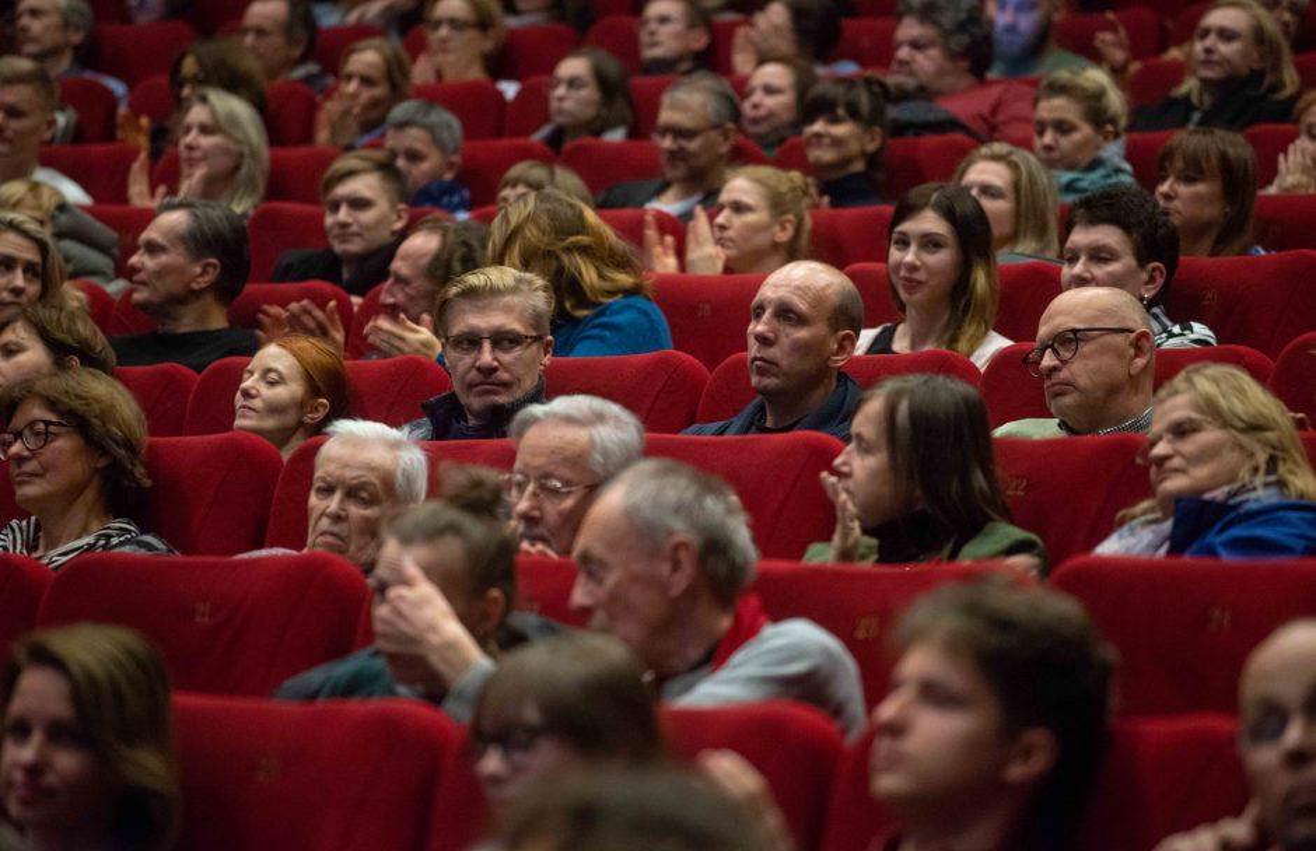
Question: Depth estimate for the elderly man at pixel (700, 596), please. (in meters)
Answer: approximately 4.287m

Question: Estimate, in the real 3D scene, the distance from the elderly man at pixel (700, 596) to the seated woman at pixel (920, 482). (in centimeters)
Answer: approximately 56.7cm

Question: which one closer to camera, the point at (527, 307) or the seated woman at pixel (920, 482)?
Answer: the seated woman at pixel (920, 482)

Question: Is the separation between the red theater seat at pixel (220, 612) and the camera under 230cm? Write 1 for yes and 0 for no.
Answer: 0

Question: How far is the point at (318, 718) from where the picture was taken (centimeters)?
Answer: approximately 416.6cm

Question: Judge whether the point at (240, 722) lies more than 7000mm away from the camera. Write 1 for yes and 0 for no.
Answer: 0

